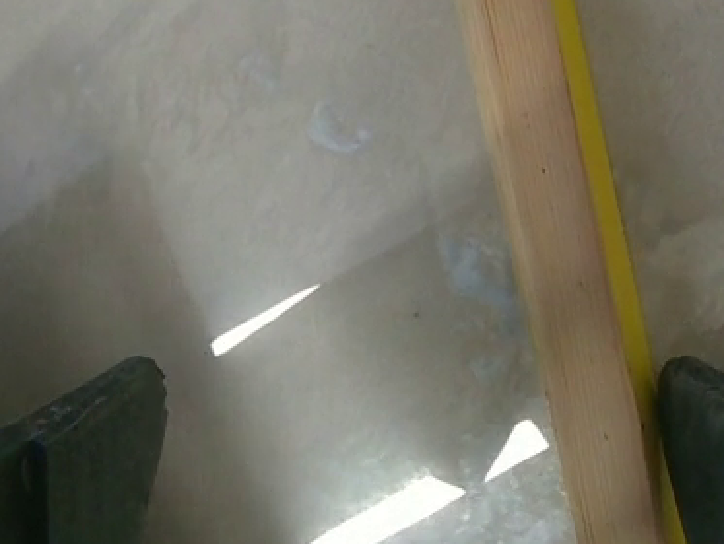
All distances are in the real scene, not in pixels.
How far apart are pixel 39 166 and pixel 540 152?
0.131 m

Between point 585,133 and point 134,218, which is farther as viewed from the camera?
point 134,218

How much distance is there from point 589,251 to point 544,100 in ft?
0.090

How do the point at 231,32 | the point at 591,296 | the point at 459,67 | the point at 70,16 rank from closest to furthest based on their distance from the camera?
1. the point at 591,296
2. the point at 459,67
3. the point at 231,32
4. the point at 70,16

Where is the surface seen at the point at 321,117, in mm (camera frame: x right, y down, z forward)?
(-8, -32, 178)

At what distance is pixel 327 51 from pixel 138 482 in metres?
0.093

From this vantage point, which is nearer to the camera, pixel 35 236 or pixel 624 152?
pixel 624 152

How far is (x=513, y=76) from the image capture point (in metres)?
0.147

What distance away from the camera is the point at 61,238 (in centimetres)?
21.4

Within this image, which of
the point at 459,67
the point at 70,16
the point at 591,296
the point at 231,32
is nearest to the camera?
the point at 591,296

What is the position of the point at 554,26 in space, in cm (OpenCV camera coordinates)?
(3.4, -4.3, 14.6)

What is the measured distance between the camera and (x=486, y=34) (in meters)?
0.148

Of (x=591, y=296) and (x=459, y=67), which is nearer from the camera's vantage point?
(x=591, y=296)

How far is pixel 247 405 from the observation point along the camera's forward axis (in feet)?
0.631

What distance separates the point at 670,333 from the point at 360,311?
0.207 ft

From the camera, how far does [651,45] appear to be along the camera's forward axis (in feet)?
0.483

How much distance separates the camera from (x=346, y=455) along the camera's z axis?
0.597 ft

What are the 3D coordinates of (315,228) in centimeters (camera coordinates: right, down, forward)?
(-1.0, -0.9, 18.1)

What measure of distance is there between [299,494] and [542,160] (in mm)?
93

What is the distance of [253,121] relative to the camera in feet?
0.610

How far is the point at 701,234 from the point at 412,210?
56 millimetres

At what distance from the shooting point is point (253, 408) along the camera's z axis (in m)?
0.192

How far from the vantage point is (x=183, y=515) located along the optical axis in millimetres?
204
